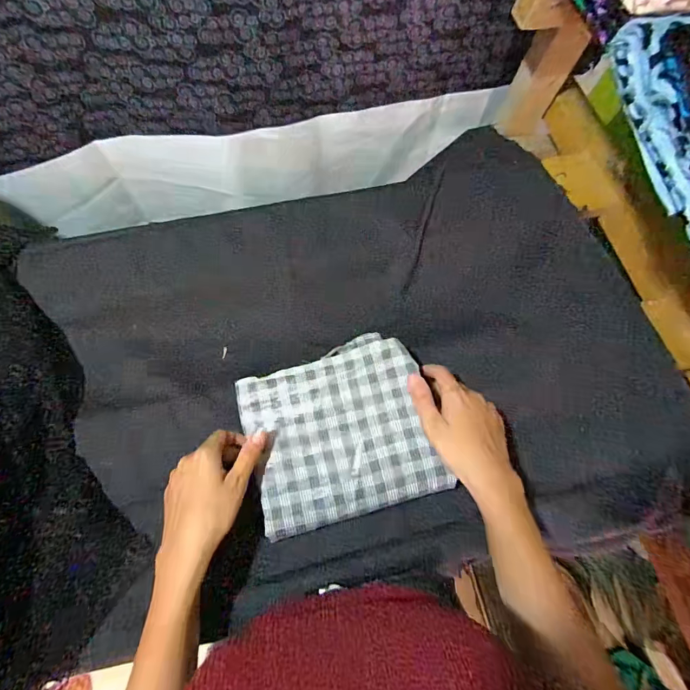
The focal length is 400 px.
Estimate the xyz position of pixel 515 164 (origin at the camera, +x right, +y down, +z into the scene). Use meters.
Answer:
(0.241, -0.264, 0.589)

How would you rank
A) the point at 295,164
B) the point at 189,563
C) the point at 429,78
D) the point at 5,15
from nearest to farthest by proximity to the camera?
the point at 189,563, the point at 5,15, the point at 429,78, the point at 295,164

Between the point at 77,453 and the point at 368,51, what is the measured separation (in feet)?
2.095

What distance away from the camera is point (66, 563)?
0.383 metres

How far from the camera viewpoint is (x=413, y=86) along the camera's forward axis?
630mm

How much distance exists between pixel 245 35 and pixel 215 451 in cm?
50.5

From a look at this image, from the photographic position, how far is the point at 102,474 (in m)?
0.425

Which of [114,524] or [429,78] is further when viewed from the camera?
[429,78]

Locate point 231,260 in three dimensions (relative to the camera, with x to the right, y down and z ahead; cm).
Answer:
(-16.2, -12.1, 54.3)

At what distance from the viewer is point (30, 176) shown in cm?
59.4

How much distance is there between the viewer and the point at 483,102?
0.711 meters

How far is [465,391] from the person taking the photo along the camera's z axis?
0.414 metres

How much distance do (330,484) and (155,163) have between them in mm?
610

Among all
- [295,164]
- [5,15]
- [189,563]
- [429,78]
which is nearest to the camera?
[189,563]

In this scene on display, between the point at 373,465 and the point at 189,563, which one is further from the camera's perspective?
the point at 373,465

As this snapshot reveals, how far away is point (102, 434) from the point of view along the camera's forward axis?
0.446 m

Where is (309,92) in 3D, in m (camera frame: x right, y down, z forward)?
(-0.056, -0.384, 0.578)

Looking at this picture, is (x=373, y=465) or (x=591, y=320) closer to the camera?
(x=373, y=465)

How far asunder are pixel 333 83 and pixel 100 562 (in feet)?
2.230

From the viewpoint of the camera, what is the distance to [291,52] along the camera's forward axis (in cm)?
51.1

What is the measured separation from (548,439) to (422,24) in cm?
56.8

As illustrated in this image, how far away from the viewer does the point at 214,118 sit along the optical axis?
22.78 inches

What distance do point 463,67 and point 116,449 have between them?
73.6 centimetres
